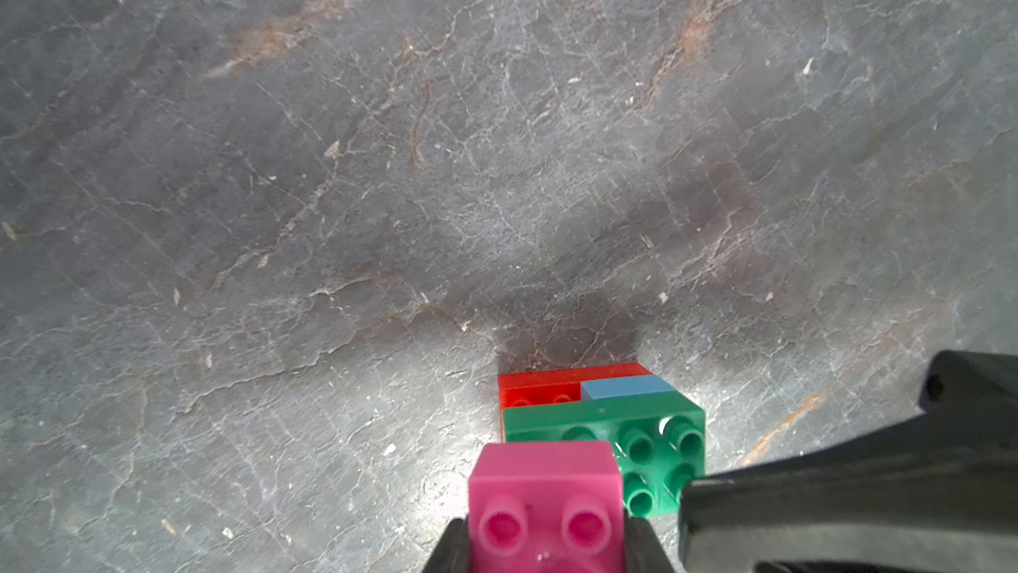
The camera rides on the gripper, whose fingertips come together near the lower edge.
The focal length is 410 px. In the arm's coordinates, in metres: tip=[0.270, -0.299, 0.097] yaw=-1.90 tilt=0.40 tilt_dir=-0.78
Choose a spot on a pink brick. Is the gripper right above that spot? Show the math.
Pink brick: at (546, 542)
Going straight down, the gripper lands at: (542, 549)
Error right in the picture ≈ -0.001 m
Error up in the picture ≈ 0.010 m
Picture right, in the arm's axes = (cos(yaw), sin(yaw)) = (cos(-1.90), sin(-1.90)) = (-0.323, -0.946)
Picture up, in the arm's axes = (-sin(yaw), cos(yaw)) = (0.946, -0.323)
Move = error right · picture right + error up · picture up = -0.001 · (-0.323, -0.946) + 0.010 · (0.946, -0.323) = (0.010, -0.002) m
Target = tip + move = (0.270, -0.299) + (0.010, -0.002) = (0.280, -0.301) m
Distance to move = √(0.010² + (-0.002)²) = 0.010 m
Lined up (within 0.02 m)? 0.010 < 0.02, so yes
